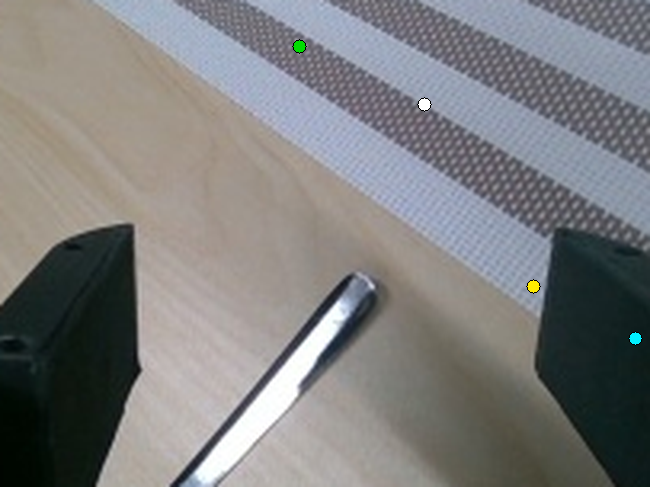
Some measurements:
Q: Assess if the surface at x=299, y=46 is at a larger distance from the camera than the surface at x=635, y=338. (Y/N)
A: Y
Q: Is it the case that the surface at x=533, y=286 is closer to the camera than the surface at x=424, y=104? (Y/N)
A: Y
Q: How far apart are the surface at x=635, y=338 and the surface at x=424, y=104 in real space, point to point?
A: 0.098 metres
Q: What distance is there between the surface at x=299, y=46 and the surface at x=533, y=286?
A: 0.090 metres
